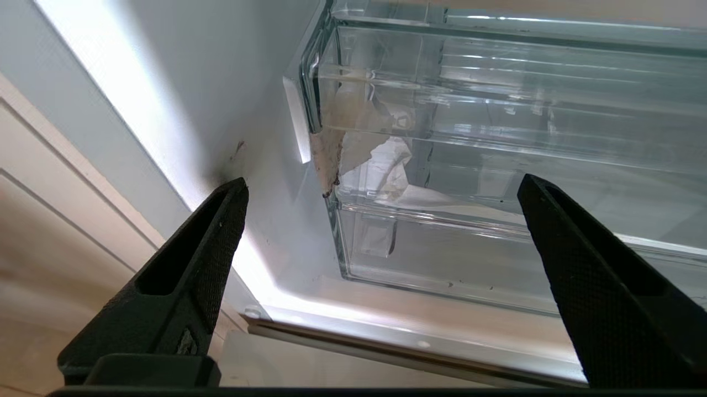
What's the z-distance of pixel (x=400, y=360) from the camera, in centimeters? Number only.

22.8

